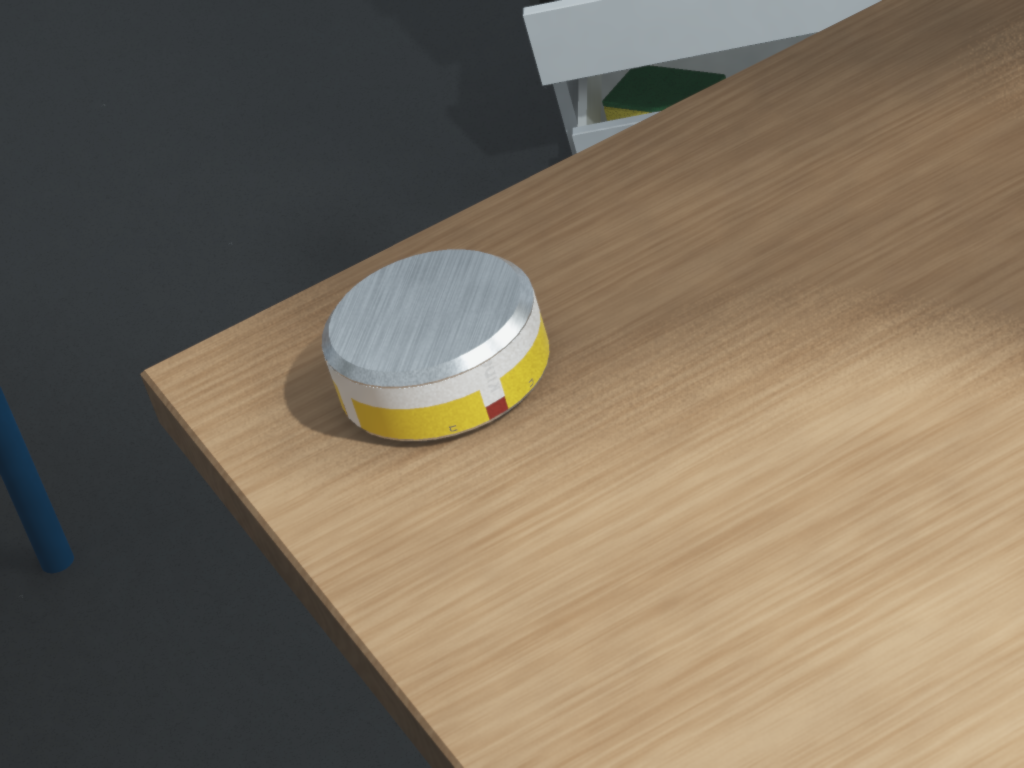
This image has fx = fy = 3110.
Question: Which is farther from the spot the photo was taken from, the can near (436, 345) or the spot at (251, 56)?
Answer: The spot at (251, 56).

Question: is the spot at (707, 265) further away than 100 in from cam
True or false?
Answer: False.

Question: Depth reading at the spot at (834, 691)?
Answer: 40.6 in.

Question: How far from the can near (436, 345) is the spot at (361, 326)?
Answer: 1.5 in.

